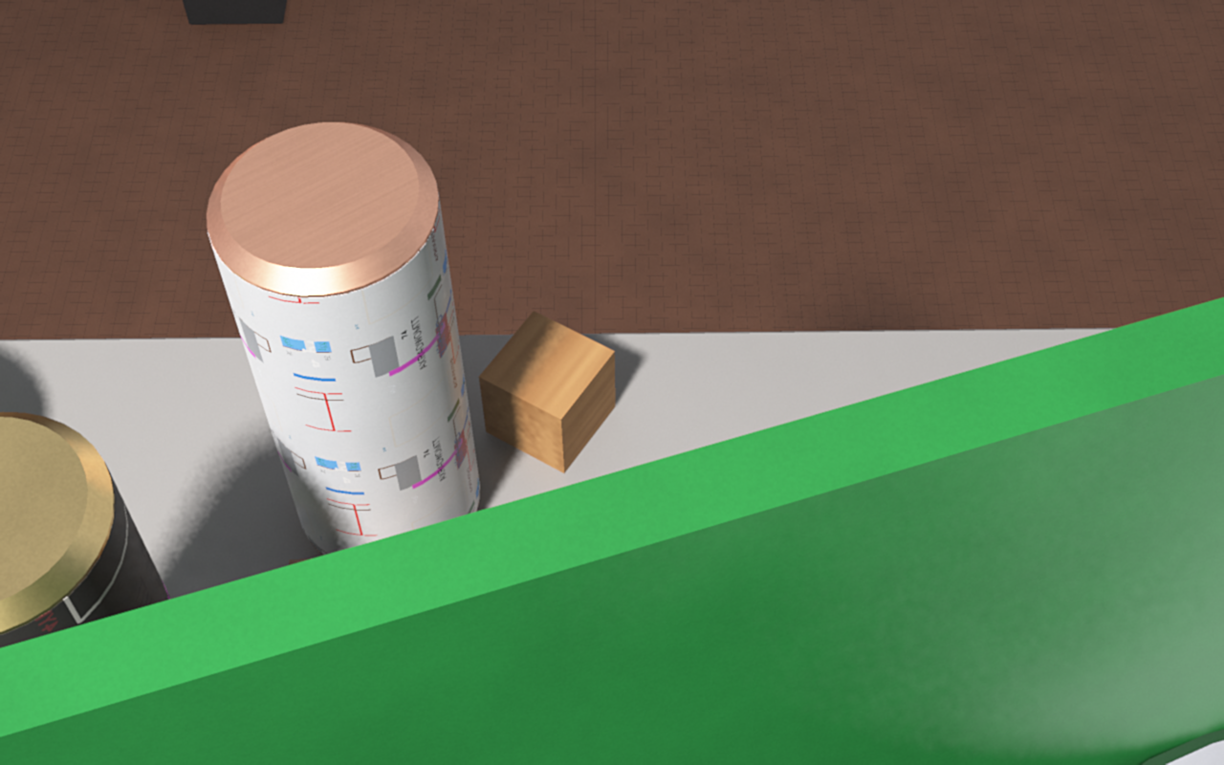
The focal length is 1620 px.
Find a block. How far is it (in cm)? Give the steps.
Location: (548, 391)
Endpoints: (517, 447), (578, 333)
Apparent size = sqrt((578 - 517)^2 + (447 - 333)^2) = 129 px
Physical size ≈ 3.9 cm
Depth = focal length * physical size / apparent size = 1620 * 3.9 / 129 = 49.0 cm
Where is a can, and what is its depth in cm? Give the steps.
Location: (349, 328)
Endpoints: (249, 358), (453, 300)
Apparent size = sqrt((453 - 249)^2 + (358 - 300)^2) = 212 px
Physical size ≈ 5.1 cm
Depth = focal length * physical size / apparent size = 1620 * 5.1 / 212 = 39.0 cm
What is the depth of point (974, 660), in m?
0.287
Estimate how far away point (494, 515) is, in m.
0.218
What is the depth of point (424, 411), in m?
0.407
